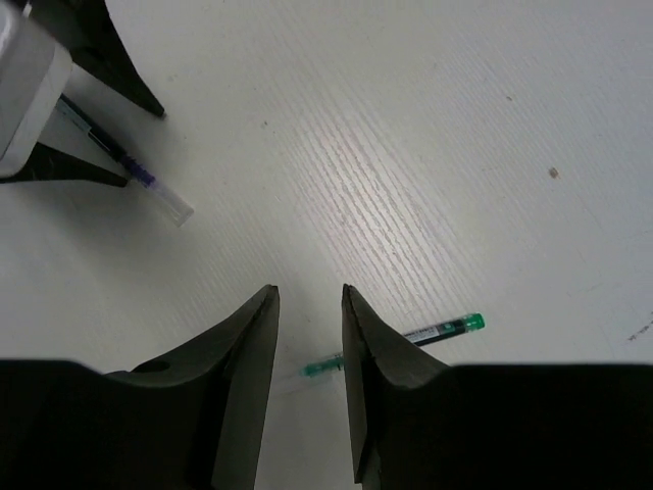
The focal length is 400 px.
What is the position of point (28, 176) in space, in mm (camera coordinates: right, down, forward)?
(-139, -35, 184)

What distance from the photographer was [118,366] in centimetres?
25.1

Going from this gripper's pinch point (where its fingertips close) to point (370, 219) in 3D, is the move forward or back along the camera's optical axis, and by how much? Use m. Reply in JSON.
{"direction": "forward", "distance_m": 0.104}

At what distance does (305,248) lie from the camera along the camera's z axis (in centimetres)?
25.3

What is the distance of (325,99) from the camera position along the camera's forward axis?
0.850 ft

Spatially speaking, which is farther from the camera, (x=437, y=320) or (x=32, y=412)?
(x=437, y=320)

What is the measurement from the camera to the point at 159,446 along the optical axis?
0.053m

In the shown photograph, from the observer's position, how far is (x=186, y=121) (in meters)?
0.261

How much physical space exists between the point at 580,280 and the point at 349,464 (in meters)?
0.183

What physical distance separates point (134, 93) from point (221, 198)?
0.254ft

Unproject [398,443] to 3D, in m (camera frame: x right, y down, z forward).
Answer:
(0.010, 0.028, 0.057)

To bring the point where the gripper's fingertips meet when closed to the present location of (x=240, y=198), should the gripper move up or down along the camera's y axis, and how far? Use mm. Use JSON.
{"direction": "up", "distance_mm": 50}

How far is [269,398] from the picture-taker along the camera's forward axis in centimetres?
24.7

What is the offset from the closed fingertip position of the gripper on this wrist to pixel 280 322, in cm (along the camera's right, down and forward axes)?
(-2.3, 2.8, 10.1)

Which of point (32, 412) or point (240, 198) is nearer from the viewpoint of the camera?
point (32, 412)

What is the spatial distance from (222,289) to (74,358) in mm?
105

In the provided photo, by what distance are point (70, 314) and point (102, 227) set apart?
0.196 ft

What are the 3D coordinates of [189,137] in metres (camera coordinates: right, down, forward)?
(-0.090, -0.074, 0.260)

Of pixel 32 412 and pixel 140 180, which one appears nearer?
pixel 32 412

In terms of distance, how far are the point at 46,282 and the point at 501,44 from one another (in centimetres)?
33.4

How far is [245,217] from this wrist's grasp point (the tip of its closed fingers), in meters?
0.121

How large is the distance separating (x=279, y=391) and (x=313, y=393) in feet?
0.071

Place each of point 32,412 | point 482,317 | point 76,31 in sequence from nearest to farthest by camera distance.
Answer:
point 32,412, point 76,31, point 482,317

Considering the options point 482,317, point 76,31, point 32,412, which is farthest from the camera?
point 482,317

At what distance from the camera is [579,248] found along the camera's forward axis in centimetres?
24.8

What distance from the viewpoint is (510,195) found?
0.826 ft

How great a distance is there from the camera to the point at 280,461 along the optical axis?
24.4cm
